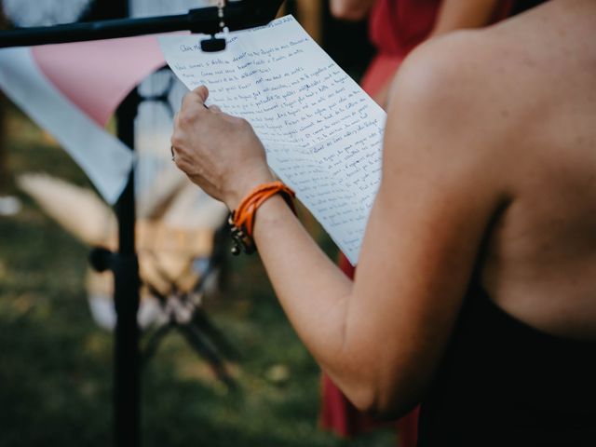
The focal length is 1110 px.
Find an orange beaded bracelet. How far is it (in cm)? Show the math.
Pixel: (249, 212)
Opposite edges: (232, 253), (278, 181)
Apparent span = √((278 - 232)² + (253 - 181)²) = 85 px
Actual span ≈ 8.1 cm
Distance = focal length · actual span / apparent span = 1110 · 8.1 / 85 = 105.8 cm
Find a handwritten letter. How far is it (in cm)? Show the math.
Pixel: (297, 118)
Opposite edges: (198, 36), (372, 204)
Apparent span = √((372 - 198)² + (204 - 36)²) = 242 px
Actual span ≈ 23.9 cm
Distance = focal length · actual span / apparent span = 1110 · 23.9 / 242 = 109.6 cm
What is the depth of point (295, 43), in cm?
111.0
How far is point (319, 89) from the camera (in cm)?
110.3
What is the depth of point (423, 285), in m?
0.924
